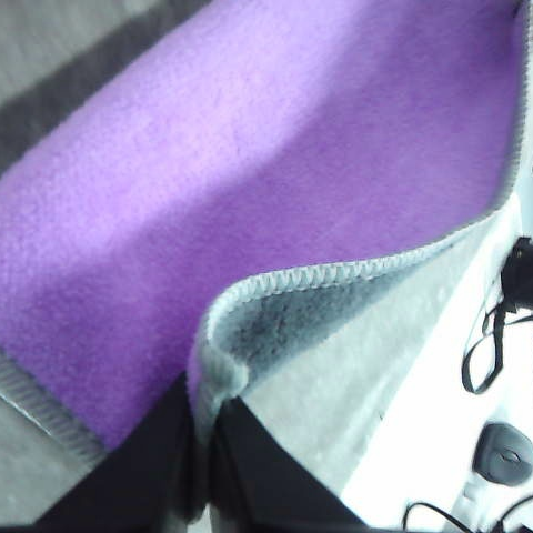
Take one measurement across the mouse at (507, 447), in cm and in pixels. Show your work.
Physical size ≈ 5.7 cm
Edge pixels: (499, 484), (513, 427)
Size in pixels = √((513 - 499)² + (484 - 427)²) = 59 px
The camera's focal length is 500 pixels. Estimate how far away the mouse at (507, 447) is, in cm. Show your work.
Distance from the camera = focal length · physical size / size in pixels = 500 · 5.7 / 59 = 48.3 cm
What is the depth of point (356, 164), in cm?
19.4
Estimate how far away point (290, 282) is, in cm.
11.2
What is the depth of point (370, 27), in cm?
20.2
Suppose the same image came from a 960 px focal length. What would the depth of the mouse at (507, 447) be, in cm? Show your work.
Distance from the camera = focal length · physical size / size in pixels = 960 · 5.7 / 59 = 92.7 cm
